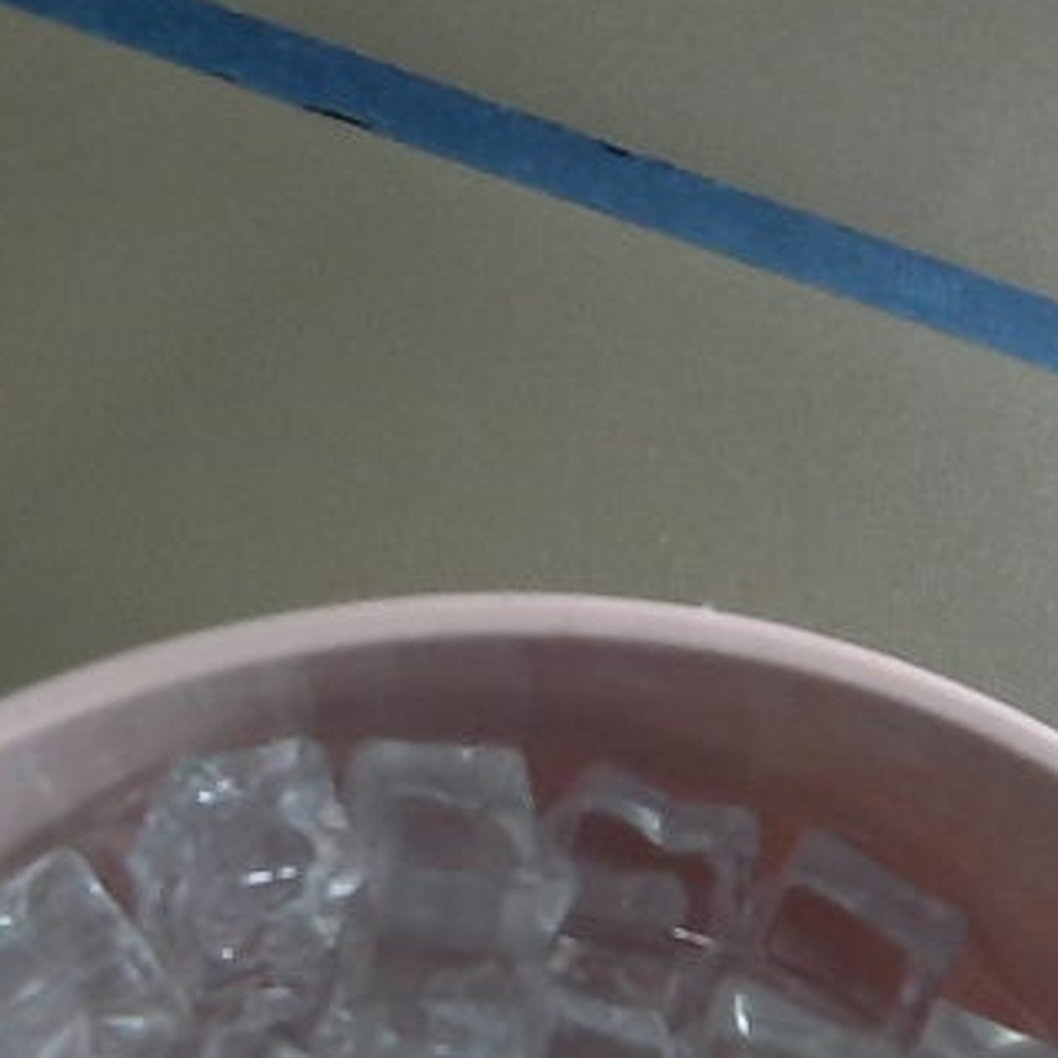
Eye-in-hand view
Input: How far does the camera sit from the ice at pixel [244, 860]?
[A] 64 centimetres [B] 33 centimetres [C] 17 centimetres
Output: C
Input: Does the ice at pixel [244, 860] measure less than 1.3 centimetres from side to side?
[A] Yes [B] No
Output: B
